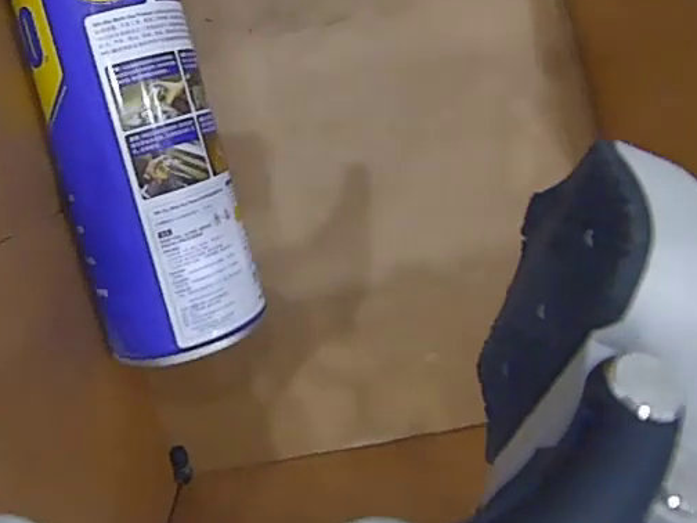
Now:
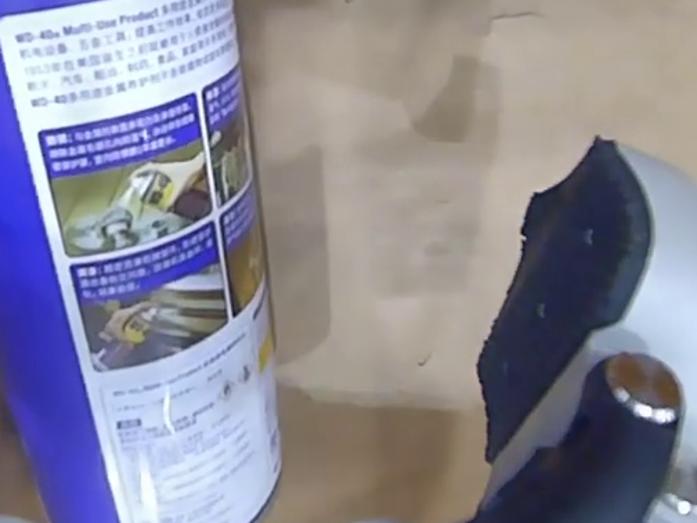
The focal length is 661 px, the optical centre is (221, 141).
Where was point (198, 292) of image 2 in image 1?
[191, 154]
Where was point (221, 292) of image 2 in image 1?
[204, 158]
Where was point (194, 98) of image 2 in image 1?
[174, 54]
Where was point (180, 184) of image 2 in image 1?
[173, 93]
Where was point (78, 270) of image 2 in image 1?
[129, 137]
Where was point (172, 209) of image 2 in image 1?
[171, 105]
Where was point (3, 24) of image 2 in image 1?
[87, 19]
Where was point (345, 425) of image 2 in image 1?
[312, 318]
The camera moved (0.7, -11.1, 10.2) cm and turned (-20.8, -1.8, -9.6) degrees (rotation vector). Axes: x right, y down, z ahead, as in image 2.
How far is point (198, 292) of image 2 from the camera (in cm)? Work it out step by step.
In image 1: (191, 154)
Lens distortion: small
With the camera's turn undone = (191, 154) rotated by (20.8, 1.8, 9.6) degrees = (230, -98)
Parallax in y = -98 - 292 = -390 px
Pixels from centre = -98 - 141 = -239 px
Depth = (focal length · move down - pixels from centre · move ahead) / parallax = (661 · (-11.1) - (-239) · 10.2) / (-390) = (-7337.1 - (-2437.8)) / (-390) = -4899.3 / (-390) = 12.6 cm
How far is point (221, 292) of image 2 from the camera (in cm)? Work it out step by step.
In image 1: (204, 158)
Lens distortion: small
With the camera's turn undone = (204, 158) rotated by (20.8, 1.8, 9.6) degrees = (243, -91)
Parallax in y = -91 - 292 = -383 px
Pixels from centre = -91 - 141 = -232 px
Depth = (focal length · move down - pixels from centre · move ahead) / parallax = (661 · (-11.1) - (-232) · 10.2) / (-383) = (-7337.1 - (-2366.4)) / (-383) = -4970.7 / (-383) = 13.0 cm
